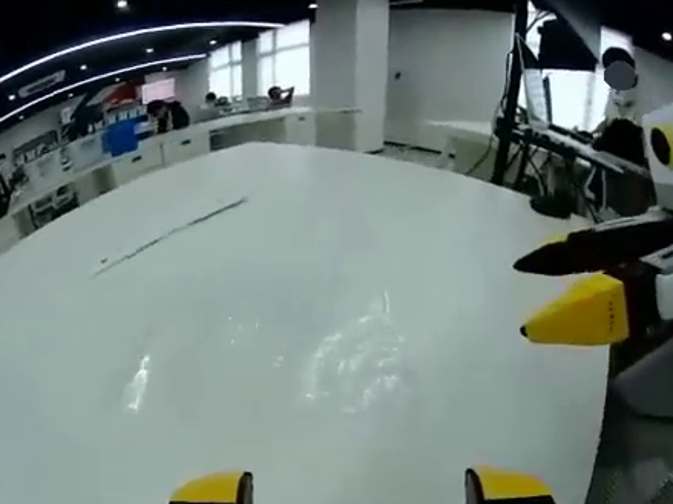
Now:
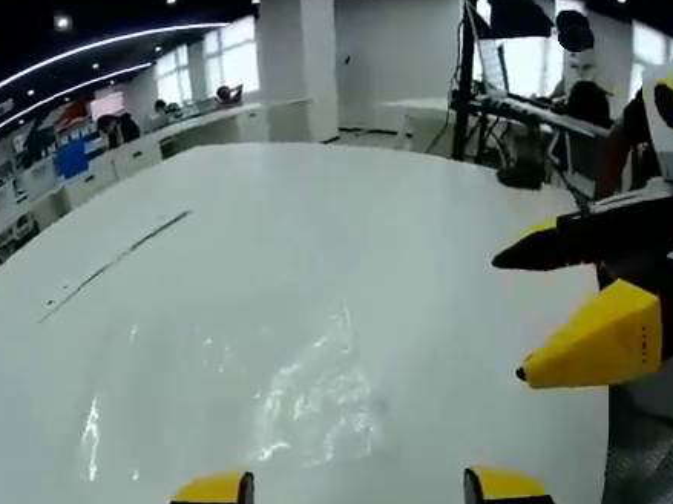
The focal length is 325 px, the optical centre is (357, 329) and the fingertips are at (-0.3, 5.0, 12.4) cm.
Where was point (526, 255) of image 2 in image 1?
[542, 262]
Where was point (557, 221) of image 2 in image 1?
[568, 236]
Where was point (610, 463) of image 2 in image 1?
[600, 455]
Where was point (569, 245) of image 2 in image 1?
[577, 257]
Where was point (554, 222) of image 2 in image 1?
[565, 237]
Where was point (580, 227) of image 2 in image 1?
[586, 242]
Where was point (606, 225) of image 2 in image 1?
[606, 241]
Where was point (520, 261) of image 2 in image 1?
[537, 267]
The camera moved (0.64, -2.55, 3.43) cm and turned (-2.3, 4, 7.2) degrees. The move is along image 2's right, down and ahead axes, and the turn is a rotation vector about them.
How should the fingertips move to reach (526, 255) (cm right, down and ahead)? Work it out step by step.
In image 1: (542, 262)
Lens distortion: too large to triangulate
Depth ~ 16.9 cm
Right of the camera ~ 10.0 cm
Down from the camera ~ -4.4 cm
From the fingertips = (right, down, depth) - fingertips = (10.0, -4.4, 16.9) - (-0.3, 5.0, 12.4) = (10.3, -9.4, 4.5) cm
If I closed now, would that point be between the fingertips? no
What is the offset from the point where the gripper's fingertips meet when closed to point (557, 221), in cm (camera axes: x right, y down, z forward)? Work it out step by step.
In image 1: (568, 236)
Lens distortion: too large to triangulate
Depth ~ 15.6 cm
Right of the camera ~ 11.7 cm
Down from the camera ~ -6.3 cm
From the fingertips = (right, down, depth) - fingertips = (11.7, -6.3, 15.6) - (-0.3, 5.0, 12.4) = (12.0, -11.3, 3.2) cm
If I closed now, would that point be between the fingertips? no
